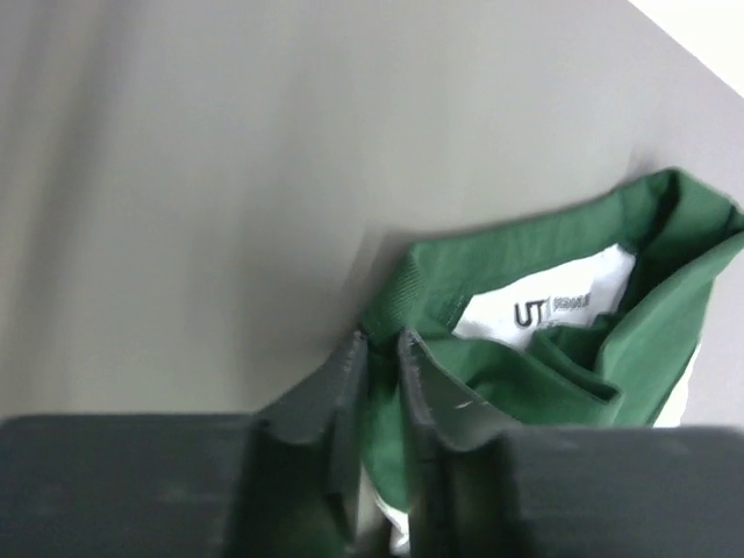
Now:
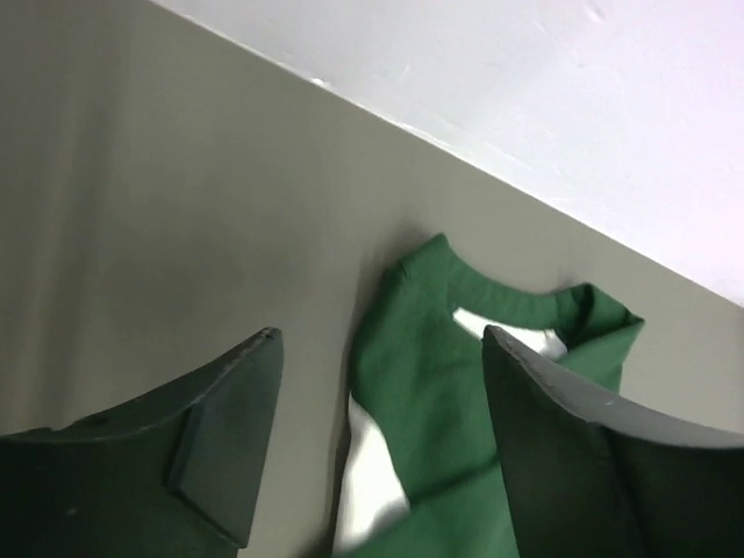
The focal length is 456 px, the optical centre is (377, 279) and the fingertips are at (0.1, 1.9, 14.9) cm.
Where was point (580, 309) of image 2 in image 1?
[660, 206]
